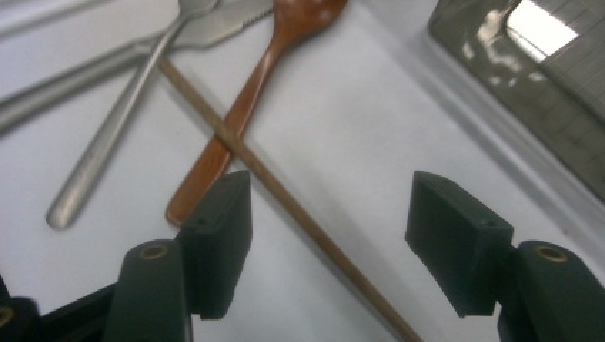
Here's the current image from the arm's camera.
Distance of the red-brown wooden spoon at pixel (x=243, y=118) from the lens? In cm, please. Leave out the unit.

15

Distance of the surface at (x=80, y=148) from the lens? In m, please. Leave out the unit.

0.16

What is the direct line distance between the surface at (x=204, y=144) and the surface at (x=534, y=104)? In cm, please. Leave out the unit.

16

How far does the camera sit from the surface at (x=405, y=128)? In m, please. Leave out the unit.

0.16

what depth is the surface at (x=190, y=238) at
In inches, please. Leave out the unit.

3

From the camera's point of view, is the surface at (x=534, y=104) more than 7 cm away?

Yes.

